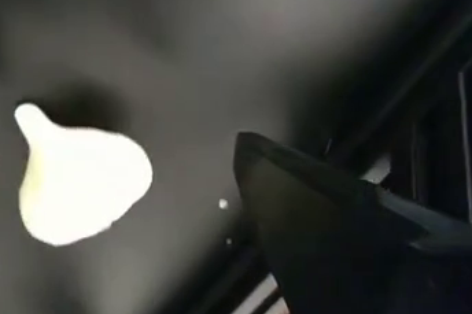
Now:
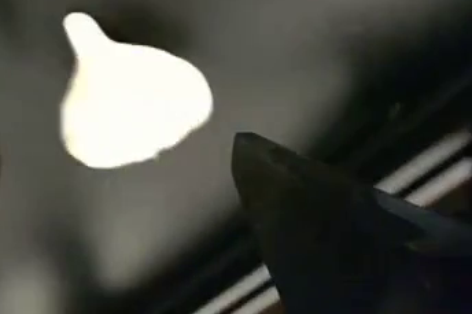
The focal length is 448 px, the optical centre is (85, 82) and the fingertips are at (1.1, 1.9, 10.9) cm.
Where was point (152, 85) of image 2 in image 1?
[96, 165]
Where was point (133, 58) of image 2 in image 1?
[79, 142]
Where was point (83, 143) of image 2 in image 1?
[40, 223]
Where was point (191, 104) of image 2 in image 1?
[132, 178]
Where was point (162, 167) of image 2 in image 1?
[123, 231]
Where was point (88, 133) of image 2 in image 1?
[46, 214]
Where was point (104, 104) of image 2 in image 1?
[57, 187]
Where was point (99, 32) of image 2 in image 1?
[46, 121]
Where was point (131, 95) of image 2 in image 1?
[78, 176]
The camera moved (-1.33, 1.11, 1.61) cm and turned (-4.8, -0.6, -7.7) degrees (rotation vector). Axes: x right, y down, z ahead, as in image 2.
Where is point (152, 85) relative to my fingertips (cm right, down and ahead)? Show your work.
Same point in image 1: (96, 165)
Lens distortion: small
Corrected for the turn = (96, 165) rotated by (4.8, 0.6, 7.7) degrees = (92, 128)
Shift in x = 92 - 152 = -60 px
Pixels from centre = 92 - 85 = 7 px
Depth = (focal length × move right - pixels from centre × move ahead) / shift = (448 × (-1.33) - 7 × 1.61) / (-60) = (-595.84 - 11.27) / (-60) = -607.11 / (-60) = 10.1 cm
Right of the camera = (x - centre x) × depth / focal length = (152 - 85) × 10.1 / 448 = 1.5 cm
Down from the camera = (y - centre y) × depth / focal length = (85 - 82) × 10.1 / 448 = 0.1 cm
Offset = (right, down, depth) - fingertips = (1.5, 0.1, 10.1) - (1.1, 1.9, 10.9) = (0.4, -1.8, -0.8) cm
Would the fingertips close on that exact spot? no
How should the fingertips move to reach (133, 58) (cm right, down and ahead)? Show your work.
Same point in image 1: (79, 142)
Lens distortion: small
Corrected for the turn = (79, 142) rotated by (4.8, 0.6, 7.7) degrees = (78, 103)
Shift in x = 78 - 133 = -55 px
Pixels from centre = 78 - 85 = -7 px
Depth = (focal length × move right - pixels from centre × move ahead) / shift = (448 × (-1.33) - (-7) × 1.61) / (-55) = (-595.84 - (-11.27)) / (-55) = -584.57 / (-55) = 10.6 cm
Right of the camera = (x - centre x) × depth / focal length = (133 - 85) × 10.6 / 448 = 1.1 cm
Down from the camera = (y - centre y) × depth / focal length = (58 - 82) × 10.6 / 448 = -0.6 cm
Offset = (right, down, depth) - fingertips = (1.1, -0.6, 10.6) - (1.1, 1.9, 10.9) = (0.0, -2.5, -0.3) cm
Would the fingertips close on that exact spot? no
